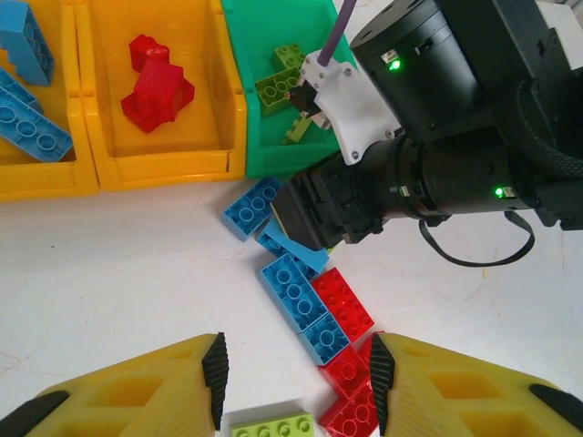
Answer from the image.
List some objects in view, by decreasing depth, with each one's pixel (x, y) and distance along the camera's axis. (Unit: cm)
1. green plastic bin: [256, 28], 37.6 cm
2. yellow plastic bin: [207, 140], 35.9 cm
3. red toy brick: [143, 48], 33.9 cm
4. red toy brick: [339, 298], 32.6 cm
5. blue toy brick: [292, 294], 32.1 cm
6. blue toy brick: [325, 339], 31.2 cm
7. red toy brick: [347, 372], 30.2 cm
8. red toy brick: [158, 89], 30.1 cm
9. red toy brick: [357, 417], 29.2 cm
10. blue toy brick: [27, 129], 28.5 cm
11. blue toy brick: [21, 35], 27.7 cm
12. yellow plastic bin: [22, 177], 26.3 cm

